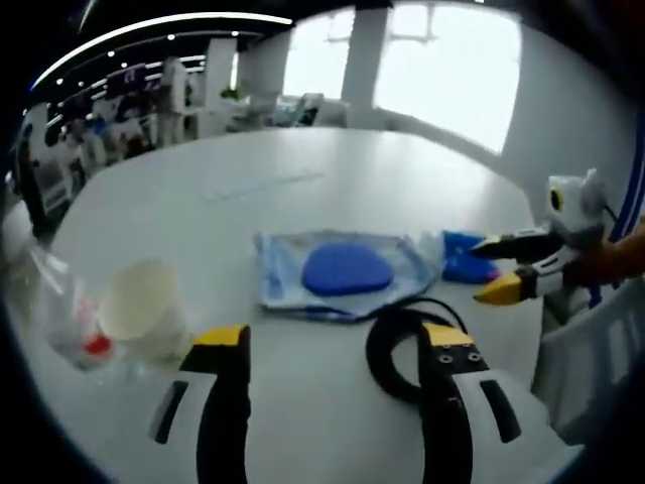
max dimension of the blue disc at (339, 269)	108 millimeters
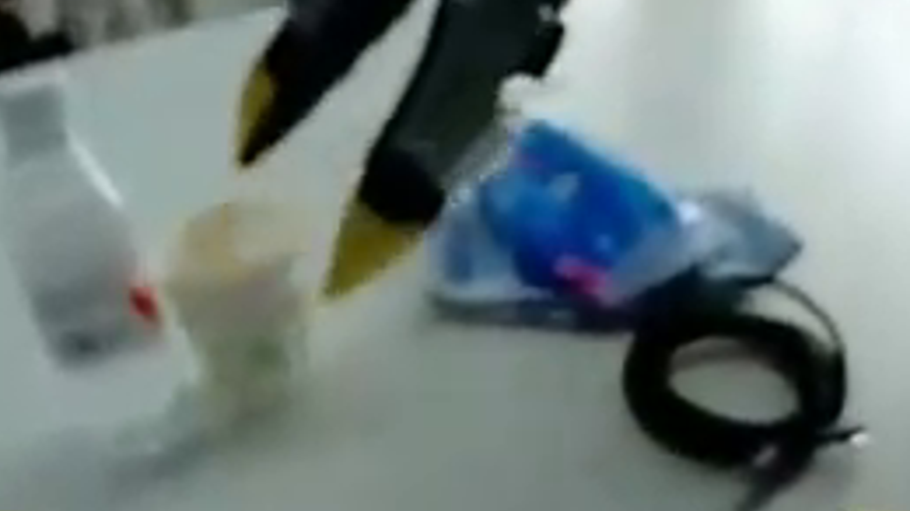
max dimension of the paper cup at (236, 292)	100 millimeters
